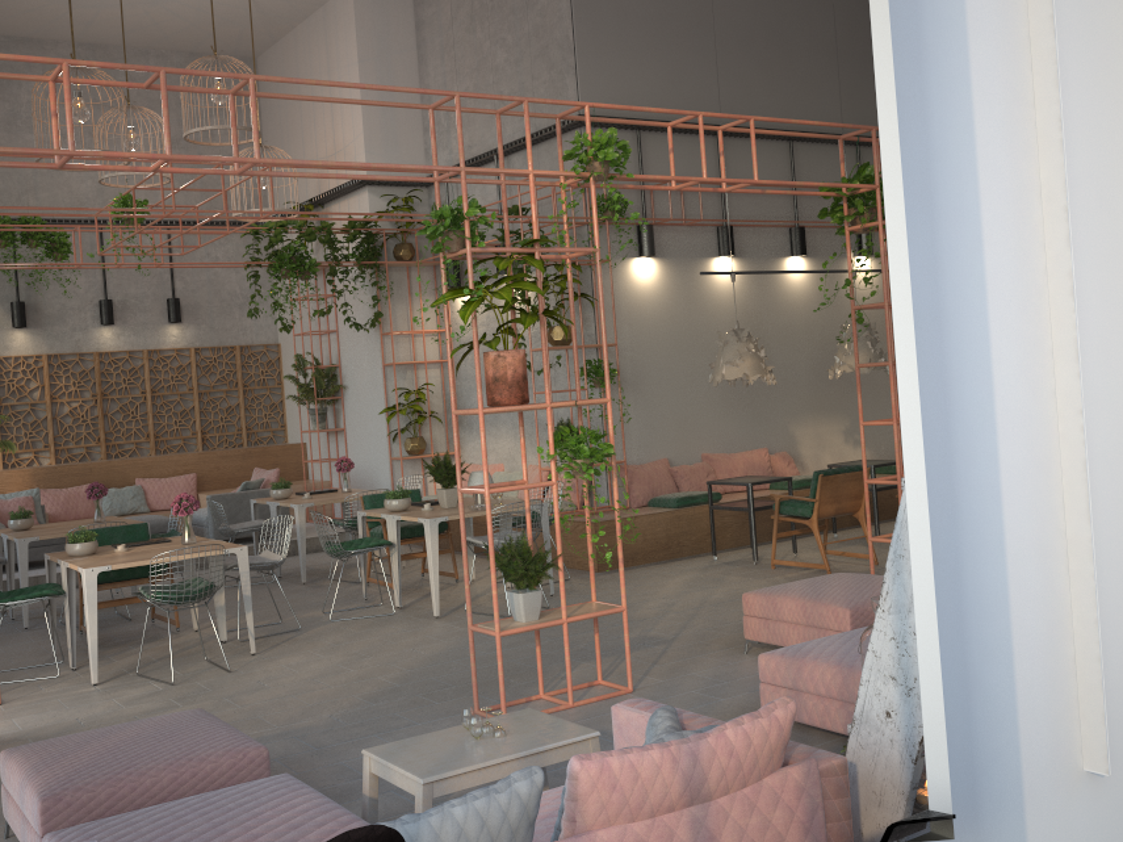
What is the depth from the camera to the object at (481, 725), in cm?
482.1
